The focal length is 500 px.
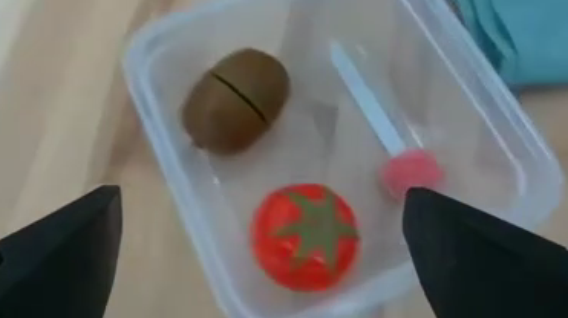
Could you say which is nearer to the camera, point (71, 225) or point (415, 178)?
point (71, 225)

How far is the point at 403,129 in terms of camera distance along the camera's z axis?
31.6cm

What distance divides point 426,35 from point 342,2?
60 millimetres

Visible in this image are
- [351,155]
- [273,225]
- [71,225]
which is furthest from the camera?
[351,155]

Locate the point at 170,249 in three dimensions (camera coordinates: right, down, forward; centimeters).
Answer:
(-6.4, 5.1, 27.7)

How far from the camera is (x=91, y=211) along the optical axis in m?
0.087

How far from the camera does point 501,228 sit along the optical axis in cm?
8.9

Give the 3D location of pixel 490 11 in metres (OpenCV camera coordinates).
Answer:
(0.134, -0.097, 0.336)

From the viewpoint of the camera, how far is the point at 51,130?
0.288 meters

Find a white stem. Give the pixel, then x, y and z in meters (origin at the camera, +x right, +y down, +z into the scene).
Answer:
(366, 98), at (0.051, -0.038, 0.319)

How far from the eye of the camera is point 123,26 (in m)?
0.315

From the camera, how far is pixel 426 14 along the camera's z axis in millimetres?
341

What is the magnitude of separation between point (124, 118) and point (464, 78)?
0.217 m

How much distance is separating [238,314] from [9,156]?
163mm

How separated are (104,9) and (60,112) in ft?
0.257

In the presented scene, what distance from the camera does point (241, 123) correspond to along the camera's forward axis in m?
0.264

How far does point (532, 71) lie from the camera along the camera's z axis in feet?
1.057

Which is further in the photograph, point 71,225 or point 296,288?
point 296,288
